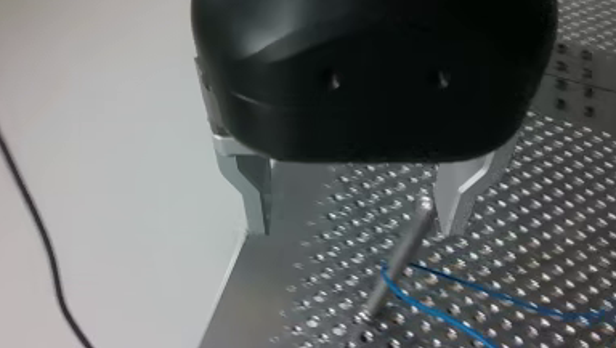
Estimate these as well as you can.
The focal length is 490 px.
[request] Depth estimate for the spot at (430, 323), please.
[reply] 359 mm
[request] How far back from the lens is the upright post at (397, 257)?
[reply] 275 mm
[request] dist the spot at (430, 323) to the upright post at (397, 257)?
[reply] 114 mm
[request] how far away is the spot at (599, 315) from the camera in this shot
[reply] 375 mm
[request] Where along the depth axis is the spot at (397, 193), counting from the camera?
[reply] 424 mm
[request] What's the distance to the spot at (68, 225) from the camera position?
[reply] 387 mm
